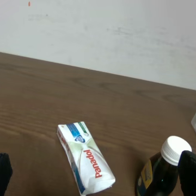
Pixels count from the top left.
How much does the wrist need to advance for the fingertips to be even with the white cap at pixel (176, 148)? In cm, please.

approx. 8.7 cm

What side-to-side motion aligns the claw with the white Panadol packet at pixel (85, 158)? In cm, please.

0.8 cm left

If the hand keeps moving straight where it points, how far until the fingertips are level with the white Panadol packet at pixel (85, 158)? In cm, please.

approx. 12.7 cm

Align with the white cap at pixel (176, 148): left or right?

right

